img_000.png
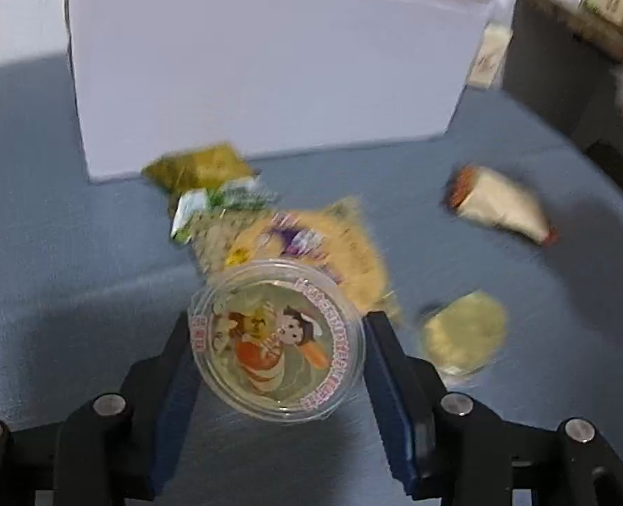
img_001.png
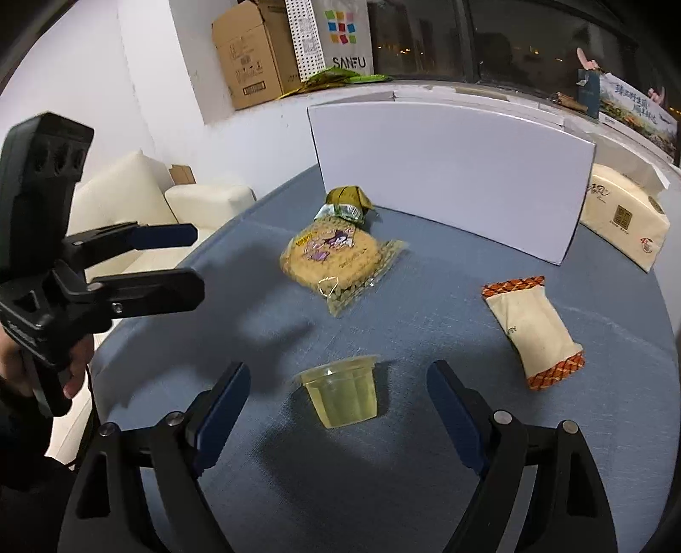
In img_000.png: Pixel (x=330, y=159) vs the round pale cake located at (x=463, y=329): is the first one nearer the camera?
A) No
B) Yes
A
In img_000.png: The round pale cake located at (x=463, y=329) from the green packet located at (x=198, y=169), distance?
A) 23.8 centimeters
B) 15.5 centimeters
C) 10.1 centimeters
B
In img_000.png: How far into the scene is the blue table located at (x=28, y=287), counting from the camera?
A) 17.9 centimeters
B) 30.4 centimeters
A
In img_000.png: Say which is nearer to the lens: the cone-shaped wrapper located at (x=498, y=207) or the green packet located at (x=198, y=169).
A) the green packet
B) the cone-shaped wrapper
A
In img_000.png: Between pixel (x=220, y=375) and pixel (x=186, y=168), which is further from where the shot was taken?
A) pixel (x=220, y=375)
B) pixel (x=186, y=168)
B
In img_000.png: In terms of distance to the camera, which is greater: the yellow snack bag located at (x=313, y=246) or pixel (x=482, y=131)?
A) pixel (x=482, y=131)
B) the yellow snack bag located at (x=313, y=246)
A
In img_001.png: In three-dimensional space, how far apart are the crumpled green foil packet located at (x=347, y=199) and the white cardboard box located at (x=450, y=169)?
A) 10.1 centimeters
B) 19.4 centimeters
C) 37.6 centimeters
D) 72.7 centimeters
A
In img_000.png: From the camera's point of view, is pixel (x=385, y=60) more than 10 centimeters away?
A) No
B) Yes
B
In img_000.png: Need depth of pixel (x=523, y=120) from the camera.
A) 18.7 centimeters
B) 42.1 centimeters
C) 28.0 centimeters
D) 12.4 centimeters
B
